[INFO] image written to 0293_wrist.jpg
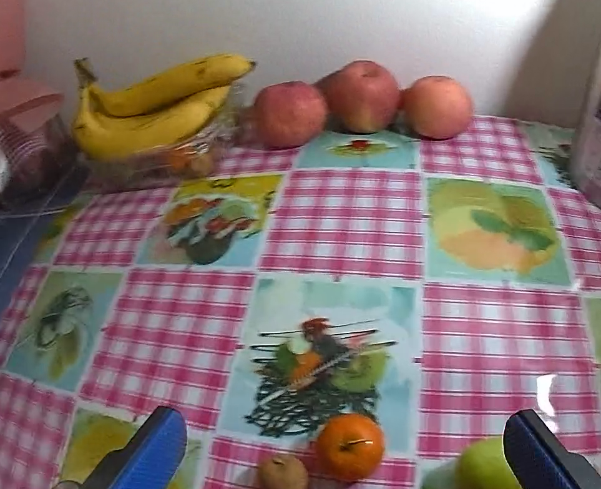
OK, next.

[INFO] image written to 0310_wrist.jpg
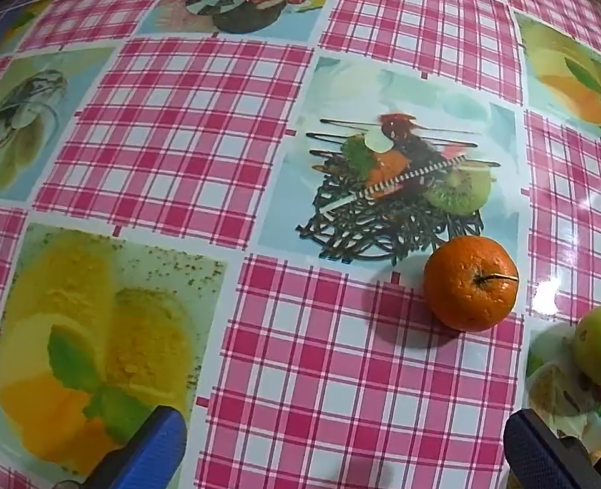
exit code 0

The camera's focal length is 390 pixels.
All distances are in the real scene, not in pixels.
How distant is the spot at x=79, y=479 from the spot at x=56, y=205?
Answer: 130mm
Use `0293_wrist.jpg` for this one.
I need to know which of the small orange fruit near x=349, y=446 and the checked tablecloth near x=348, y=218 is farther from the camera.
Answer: The checked tablecloth
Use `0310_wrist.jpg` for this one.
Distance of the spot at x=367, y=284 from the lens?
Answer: 152mm
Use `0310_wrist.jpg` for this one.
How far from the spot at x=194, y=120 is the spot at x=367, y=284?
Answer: 117mm
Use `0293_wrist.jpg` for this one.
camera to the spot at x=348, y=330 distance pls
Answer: 246mm
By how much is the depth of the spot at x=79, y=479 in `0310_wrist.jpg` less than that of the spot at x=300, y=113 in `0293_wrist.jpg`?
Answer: 250mm
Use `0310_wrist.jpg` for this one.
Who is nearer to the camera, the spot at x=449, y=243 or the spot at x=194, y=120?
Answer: The spot at x=449, y=243
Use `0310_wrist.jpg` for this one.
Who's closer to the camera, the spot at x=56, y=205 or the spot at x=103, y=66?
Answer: The spot at x=56, y=205
